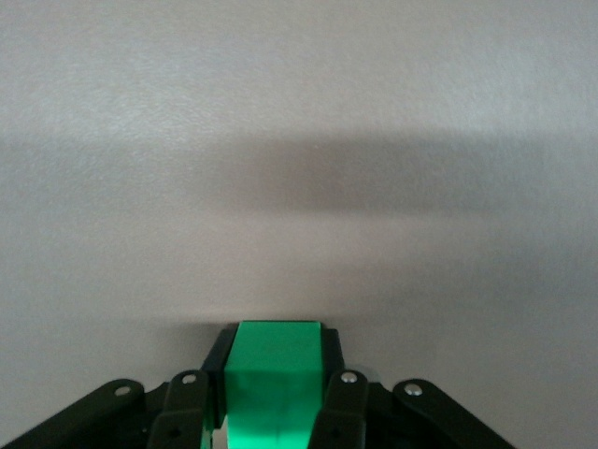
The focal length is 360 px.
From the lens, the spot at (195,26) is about 12.9 centimeters away.
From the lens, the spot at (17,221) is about 14.4 centimeters away.
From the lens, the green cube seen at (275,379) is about 12.3 centimeters away.
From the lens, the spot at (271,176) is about 14.2 centimeters away.
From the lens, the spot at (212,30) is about 12.9 centimeters away.
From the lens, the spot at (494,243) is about 14.9 centimeters away.
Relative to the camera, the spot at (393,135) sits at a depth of 13.9 centimeters.
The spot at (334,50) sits 13.2 centimeters from the camera.
